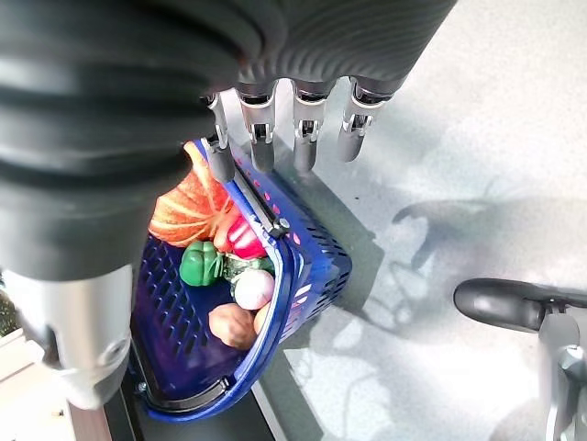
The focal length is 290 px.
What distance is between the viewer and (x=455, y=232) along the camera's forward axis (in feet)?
1.678

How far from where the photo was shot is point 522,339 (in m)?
0.461

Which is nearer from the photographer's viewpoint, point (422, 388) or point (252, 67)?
point (252, 67)

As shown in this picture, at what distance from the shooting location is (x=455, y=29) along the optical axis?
515mm

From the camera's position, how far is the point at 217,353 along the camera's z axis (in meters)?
0.463

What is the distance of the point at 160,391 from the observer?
374mm

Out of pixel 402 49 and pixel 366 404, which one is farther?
pixel 366 404

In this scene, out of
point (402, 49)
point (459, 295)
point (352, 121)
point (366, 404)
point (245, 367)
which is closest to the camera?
point (402, 49)

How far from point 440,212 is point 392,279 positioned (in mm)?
150

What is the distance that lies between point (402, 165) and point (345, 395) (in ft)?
1.566

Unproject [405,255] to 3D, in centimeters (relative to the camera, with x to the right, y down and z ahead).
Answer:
(23.9, 4.1, 55.1)

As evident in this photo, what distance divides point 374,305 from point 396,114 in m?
0.371

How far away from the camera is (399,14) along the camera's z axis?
6.5 cm

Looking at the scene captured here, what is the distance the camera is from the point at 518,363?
1.515 ft

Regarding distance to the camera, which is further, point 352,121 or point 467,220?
point 467,220

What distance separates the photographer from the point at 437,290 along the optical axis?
0.525m

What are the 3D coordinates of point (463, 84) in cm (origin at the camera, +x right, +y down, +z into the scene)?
(31.8, -25.8, 50.7)

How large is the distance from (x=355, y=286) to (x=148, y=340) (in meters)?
0.389

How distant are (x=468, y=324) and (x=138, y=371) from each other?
521mm

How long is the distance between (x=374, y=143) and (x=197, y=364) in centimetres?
50.6

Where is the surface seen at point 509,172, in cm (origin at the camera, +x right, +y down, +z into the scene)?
(37.2, -9.9, 47.5)

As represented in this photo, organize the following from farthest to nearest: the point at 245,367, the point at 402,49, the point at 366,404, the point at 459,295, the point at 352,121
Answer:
the point at 366,404 > the point at 459,295 > the point at 245,367 > the point at 352,121 > the point at 402,49

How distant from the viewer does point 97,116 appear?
4.4 cm
